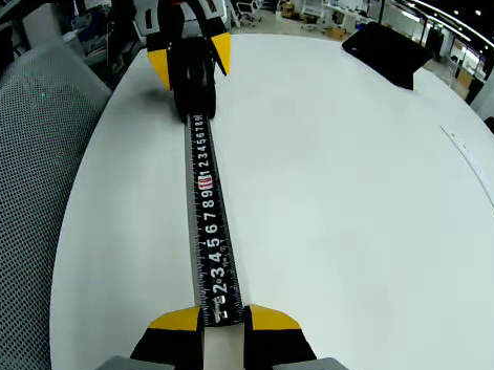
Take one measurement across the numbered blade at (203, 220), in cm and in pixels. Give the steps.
Physical size ≈ 2.5 cm
Edges: (191, 223), (226, 216)
Apparent size = √((226 - 191)² + (223 - 216)²) = 36 px
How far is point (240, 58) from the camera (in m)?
0.345
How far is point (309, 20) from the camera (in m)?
2.898
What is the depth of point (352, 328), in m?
0.110
